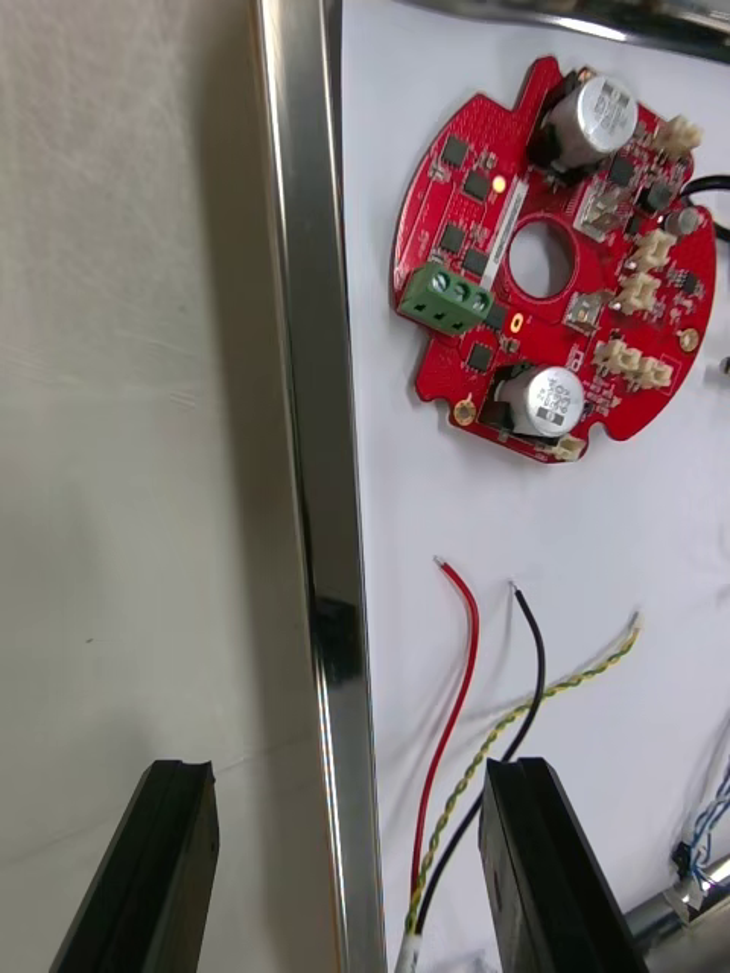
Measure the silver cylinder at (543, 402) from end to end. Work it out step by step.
Physical size ≈ 1.7 cm
Edge pixels: (502, 402), (583, 402)
Apparent size = 583 - 502 = 81 px
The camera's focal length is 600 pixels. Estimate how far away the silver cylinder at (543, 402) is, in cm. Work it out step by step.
Distance = focal length · physical size / apparent size = 600 · 1.7 / 81 = 12.6 cm
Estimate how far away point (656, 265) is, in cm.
14.3
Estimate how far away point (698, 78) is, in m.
0.16
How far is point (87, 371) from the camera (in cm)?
11.6
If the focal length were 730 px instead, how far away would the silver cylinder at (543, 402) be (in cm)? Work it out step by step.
Distance = focal length · physical size / apparent size = 730 · 1.7 / 81 = 15.3 cm
